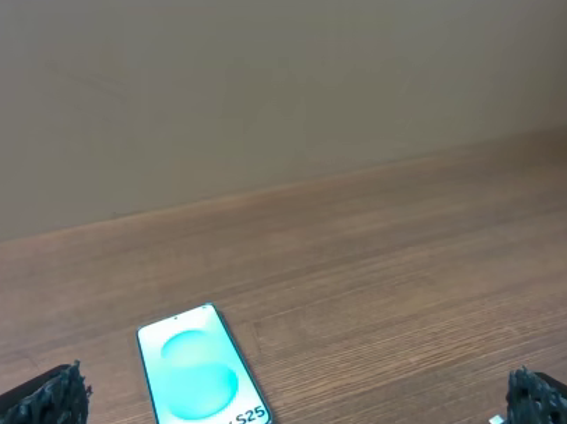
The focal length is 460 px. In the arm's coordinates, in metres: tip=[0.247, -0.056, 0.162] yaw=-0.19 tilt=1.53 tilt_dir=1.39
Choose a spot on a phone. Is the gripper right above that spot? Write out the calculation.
Phone: at (201, 395)
Where the gripper would land: below the picture
Error right in the picture ≈ -0.088 m
Error up in the picture ≈ 0.153 m
Picture right, in the arm's axes = (cos(yaw), sin(yaw)) = (cos(-0.19), sin(-0.19)) = (0.982, -0.189)
Picture up, in the arm's axes = (-sin(yaw), cos(yaw)) = (0.189, 0.982)
Move = error right * picture right + error up * picture up = -0.088 * (0.982, -0.189) + 0.153 * (0.189, 0.982) = (-0.057, 0.167) m
Target = tip + move = (0.247, -0.056) + (-0.057, 0.167) = (0.190, 0.111) m
Length of the move = sqrt((-0.057)^2 + 0.167^2) = 0.176 m
Lined up (within 0.02 m)? 0.176 >= 0.02, so no
